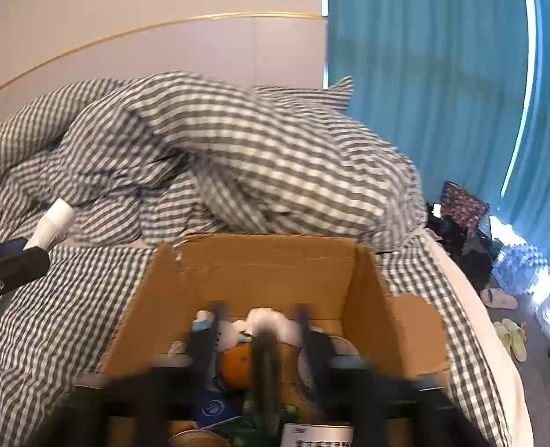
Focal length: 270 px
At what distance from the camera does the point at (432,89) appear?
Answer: Its depth is about 124.6 cm.
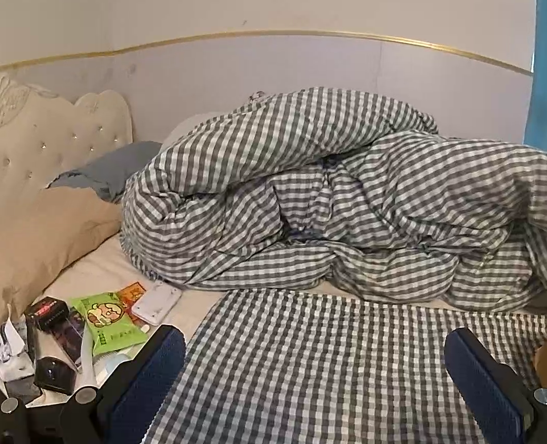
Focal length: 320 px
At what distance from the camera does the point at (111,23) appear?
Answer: Its depth is about 132.1 cm.
